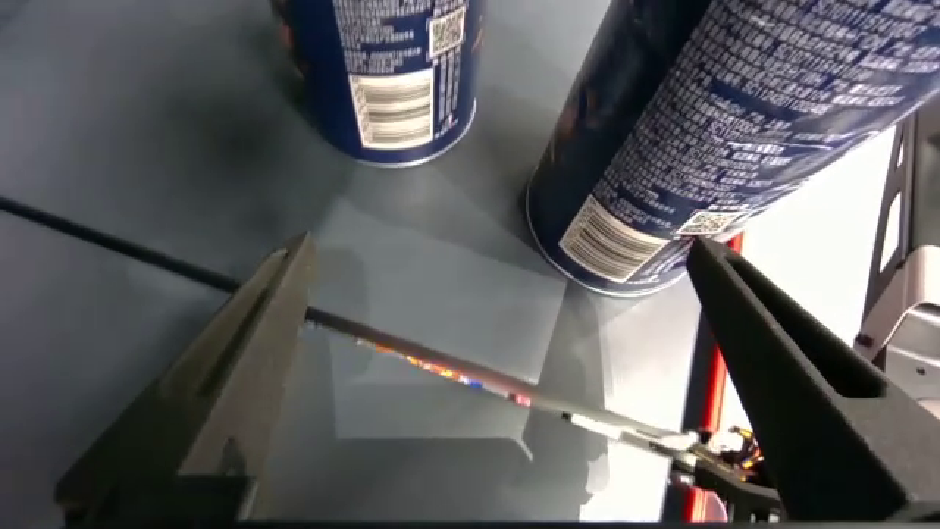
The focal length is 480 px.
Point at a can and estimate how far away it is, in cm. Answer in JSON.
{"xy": [389, 50], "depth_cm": 13.1}
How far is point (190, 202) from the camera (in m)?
0.17
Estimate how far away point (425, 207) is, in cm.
17.8
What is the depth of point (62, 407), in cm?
14.6
